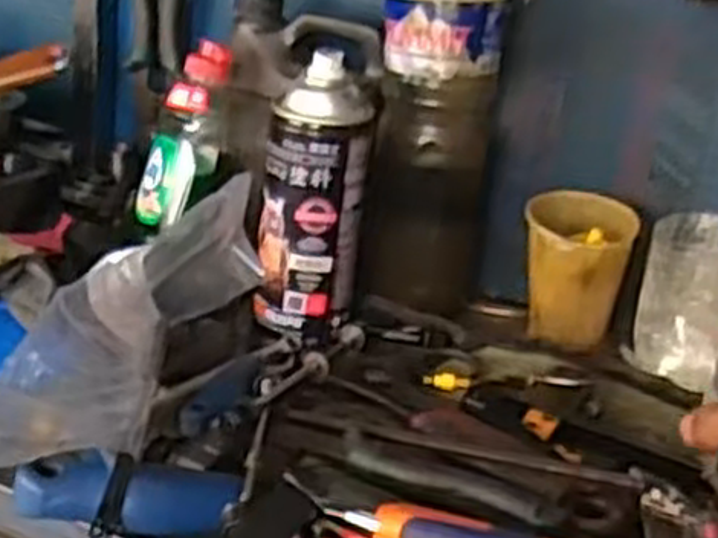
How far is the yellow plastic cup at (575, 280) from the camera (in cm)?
73.5
